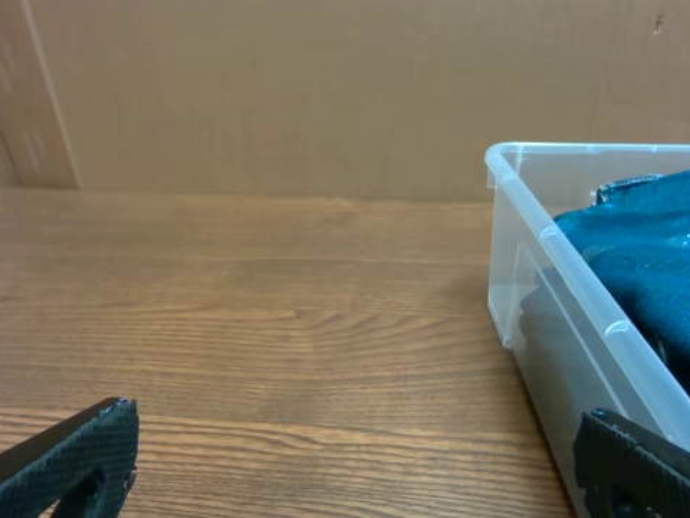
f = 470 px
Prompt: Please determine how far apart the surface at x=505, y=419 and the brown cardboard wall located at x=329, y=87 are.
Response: 41.7 centimeters

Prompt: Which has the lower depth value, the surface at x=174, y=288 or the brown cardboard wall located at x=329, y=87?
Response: the surface at x=174, y=288

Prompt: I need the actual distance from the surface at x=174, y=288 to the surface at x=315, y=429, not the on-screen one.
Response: 21.6 centimeters

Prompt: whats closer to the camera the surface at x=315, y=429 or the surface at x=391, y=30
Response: the surface at x=315, y=429

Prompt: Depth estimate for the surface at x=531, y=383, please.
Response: 31.0 centimeters

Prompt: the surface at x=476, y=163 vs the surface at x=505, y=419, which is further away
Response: the surface at x=476, y=163

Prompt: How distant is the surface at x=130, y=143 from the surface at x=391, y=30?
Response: 36.0 centimeters

